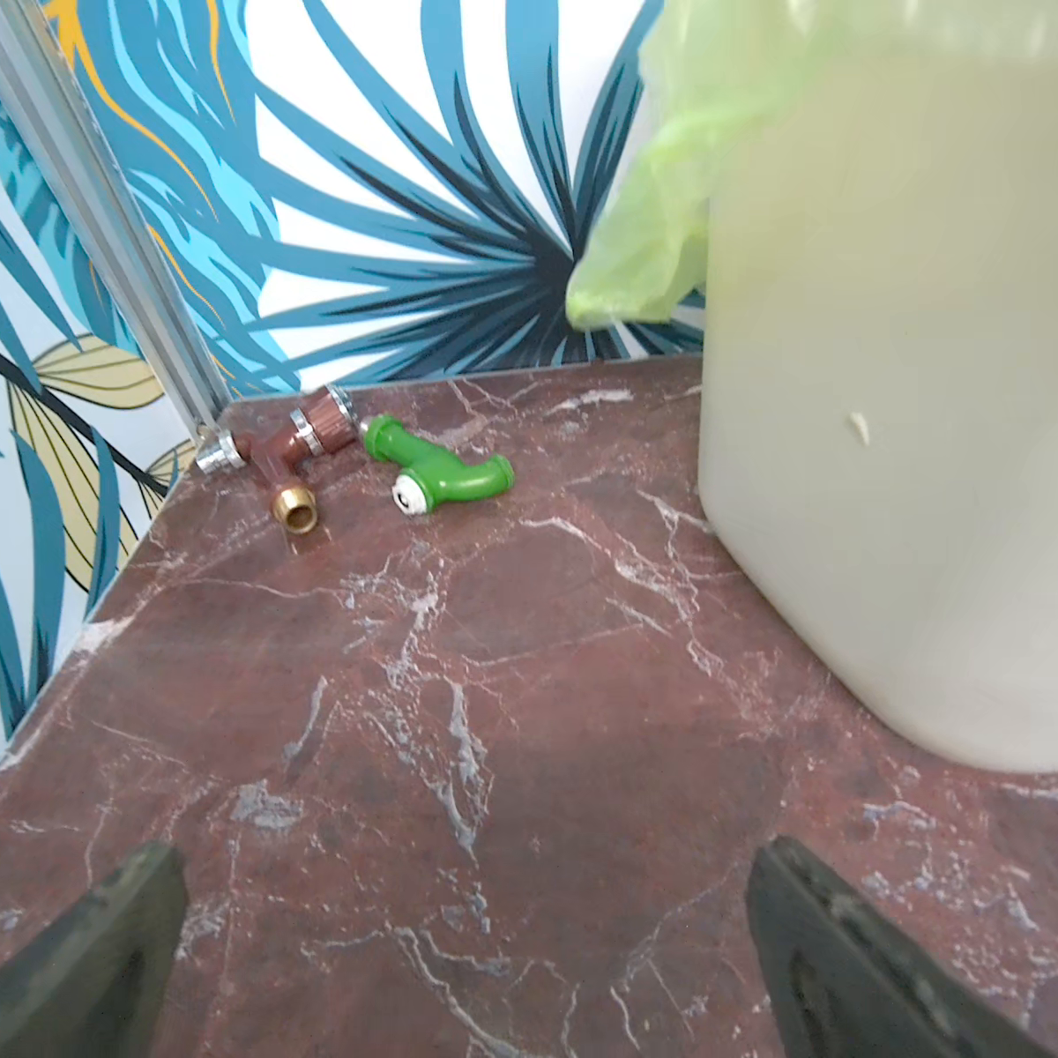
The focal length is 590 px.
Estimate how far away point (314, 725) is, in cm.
26.4
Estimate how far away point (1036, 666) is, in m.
0.158
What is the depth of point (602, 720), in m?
0.242
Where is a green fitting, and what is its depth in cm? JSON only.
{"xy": [434, 479], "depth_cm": 33.2}
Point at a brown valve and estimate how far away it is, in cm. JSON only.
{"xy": [322, 431], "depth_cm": 37.7}
